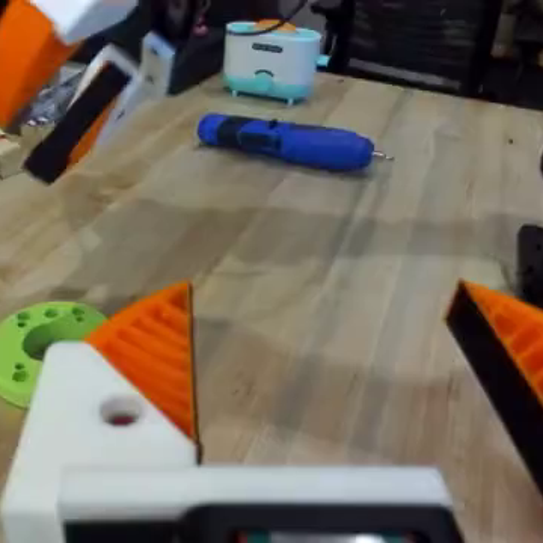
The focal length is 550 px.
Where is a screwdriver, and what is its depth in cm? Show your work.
Location: (288, 144)
Opposite edges: (196, 130), (374, 155)
Size in the image = √((374 − 196)² + (155 − 130)²) = 180 px
True size ≈ 20.7 cm
Distance from the camera = focal length × true size / size in the image = 550 × 20.7 / 180 = 63.2 cm
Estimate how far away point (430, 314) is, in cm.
44.0
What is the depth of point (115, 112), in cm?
34.0
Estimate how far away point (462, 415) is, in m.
0.360
